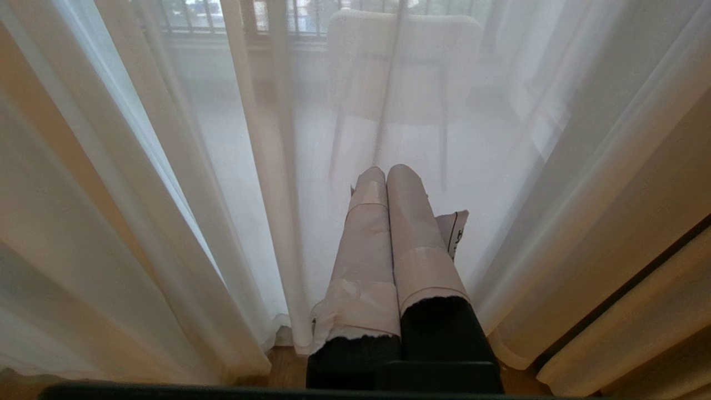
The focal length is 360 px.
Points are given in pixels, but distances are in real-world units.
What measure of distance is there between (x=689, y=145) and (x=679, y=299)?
32.7 cm

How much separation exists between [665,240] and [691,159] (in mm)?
167

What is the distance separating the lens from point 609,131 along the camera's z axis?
0.554 m

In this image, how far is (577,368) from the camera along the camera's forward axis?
34.95 inches

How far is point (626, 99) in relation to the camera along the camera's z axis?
52.2cm

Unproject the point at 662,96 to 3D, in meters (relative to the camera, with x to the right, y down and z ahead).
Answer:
(0.405, -0.139, 0.474)

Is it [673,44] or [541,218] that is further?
[541,218]

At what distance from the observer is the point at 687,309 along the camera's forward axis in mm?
677

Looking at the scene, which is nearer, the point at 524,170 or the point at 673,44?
the point at 673,44

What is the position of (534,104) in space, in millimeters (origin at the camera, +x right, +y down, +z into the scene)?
(287, -156, 582)

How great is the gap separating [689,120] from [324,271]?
668 mm

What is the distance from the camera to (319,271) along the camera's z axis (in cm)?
79.7

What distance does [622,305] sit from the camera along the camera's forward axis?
0.712 metres

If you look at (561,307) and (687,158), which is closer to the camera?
(687,158)

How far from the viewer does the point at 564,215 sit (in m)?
0.621

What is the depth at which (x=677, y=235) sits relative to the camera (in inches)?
24.54

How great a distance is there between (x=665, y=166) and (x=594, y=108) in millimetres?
143

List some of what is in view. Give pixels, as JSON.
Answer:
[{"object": "pale chair", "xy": [402, 61]}]
